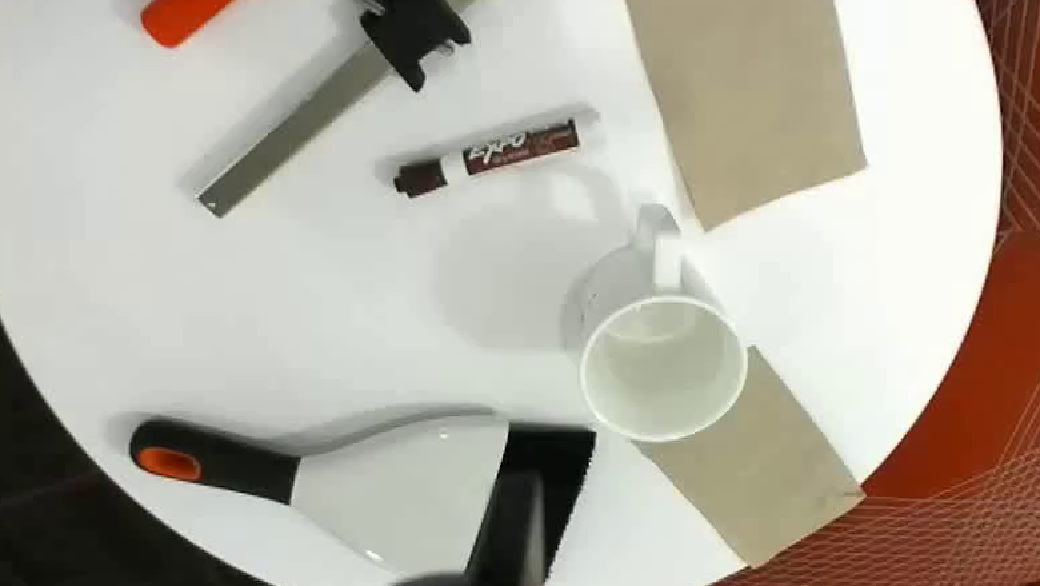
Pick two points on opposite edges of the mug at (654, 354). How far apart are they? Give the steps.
True size ≈ 12.0 cm
Opposite edges: (600, 259), (698, 432)
Size in the image = √((698 − 600)² + (432 − 259)²) = 199 px
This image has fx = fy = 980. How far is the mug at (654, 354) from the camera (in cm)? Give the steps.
Depth = focal length × true size / size in the image = 980 × 12.0 / 199 = 59.1 cm
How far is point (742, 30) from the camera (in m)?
0.533
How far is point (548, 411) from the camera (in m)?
0.664
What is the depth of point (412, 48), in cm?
49.4
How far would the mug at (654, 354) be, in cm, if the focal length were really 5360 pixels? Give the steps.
Depth = focal length × true size / size in the image = 5360 × 12.0 / 199 = 323.2 cm
